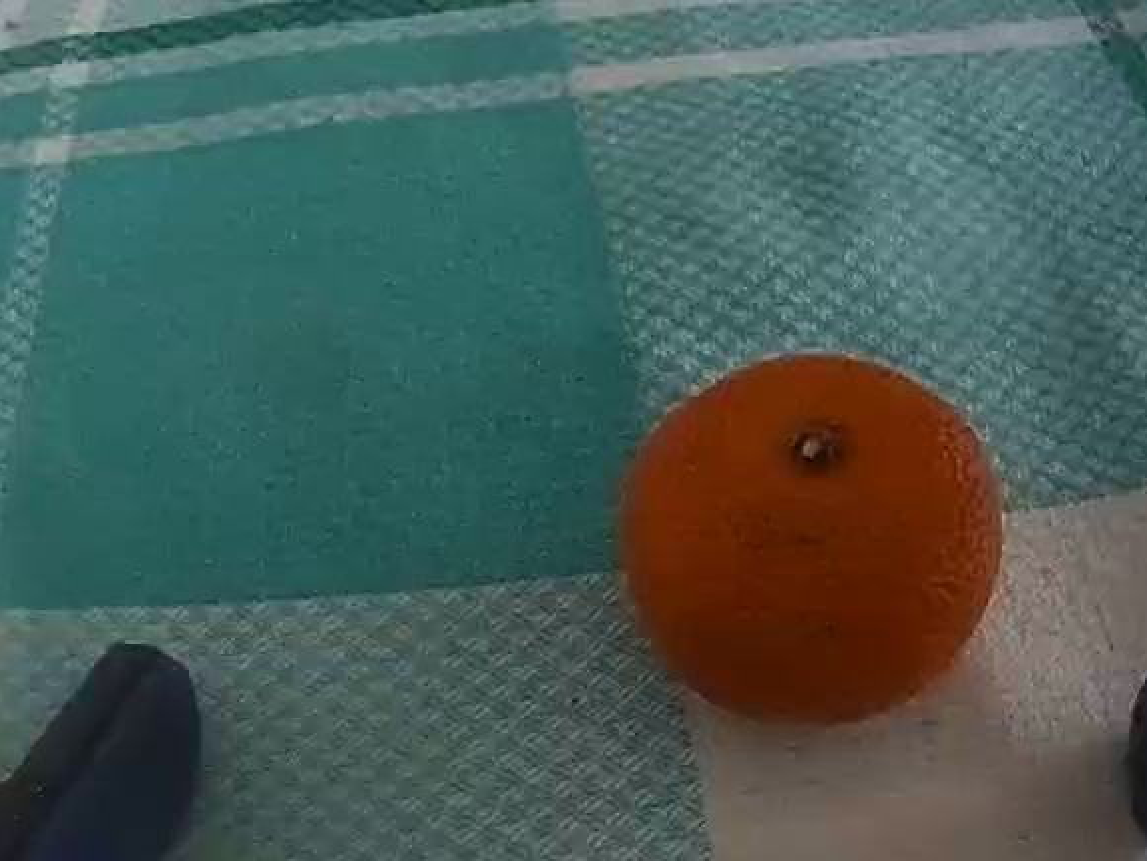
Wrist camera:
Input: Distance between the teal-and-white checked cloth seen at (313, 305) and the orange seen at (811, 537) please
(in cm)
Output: 7.3
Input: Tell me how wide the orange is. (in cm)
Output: 3.4
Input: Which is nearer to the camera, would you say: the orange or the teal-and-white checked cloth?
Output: orange
